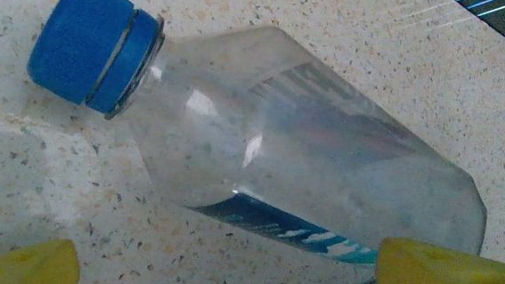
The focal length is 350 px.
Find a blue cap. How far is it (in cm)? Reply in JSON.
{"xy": [96, 42], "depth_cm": 7.9}
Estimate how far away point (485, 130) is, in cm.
28.1
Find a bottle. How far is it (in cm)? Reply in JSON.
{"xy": [252, 135], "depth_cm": 8.7}
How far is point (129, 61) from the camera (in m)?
0.08
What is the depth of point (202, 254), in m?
0.13
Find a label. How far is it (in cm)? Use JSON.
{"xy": [242, 211], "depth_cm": 9.0}
